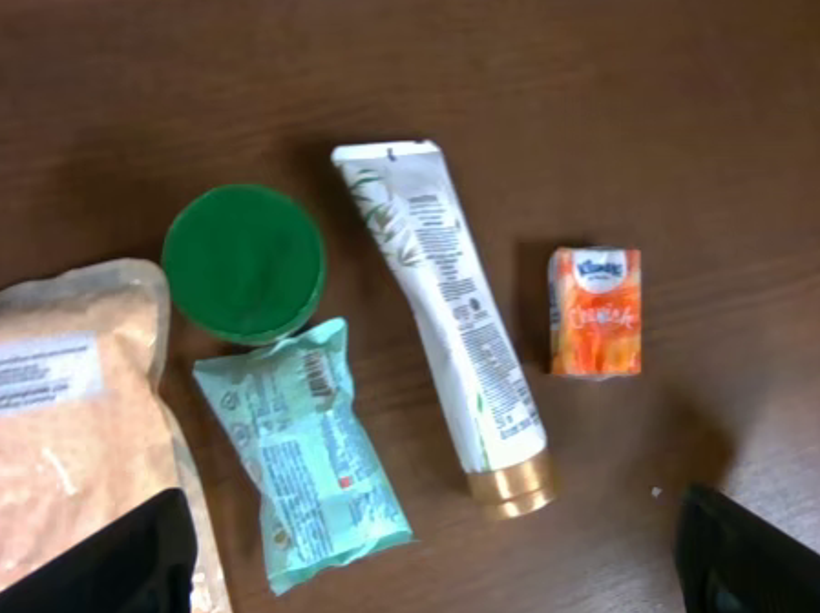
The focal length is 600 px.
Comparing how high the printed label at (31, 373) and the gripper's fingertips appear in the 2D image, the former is higher.
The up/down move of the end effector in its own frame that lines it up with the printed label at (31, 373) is 0.078m down.
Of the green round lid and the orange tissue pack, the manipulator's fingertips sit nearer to the green round lid.
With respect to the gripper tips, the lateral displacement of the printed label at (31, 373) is 0.193m to the left.
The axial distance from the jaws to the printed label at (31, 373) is 0.167m.
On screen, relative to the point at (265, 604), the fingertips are higher.
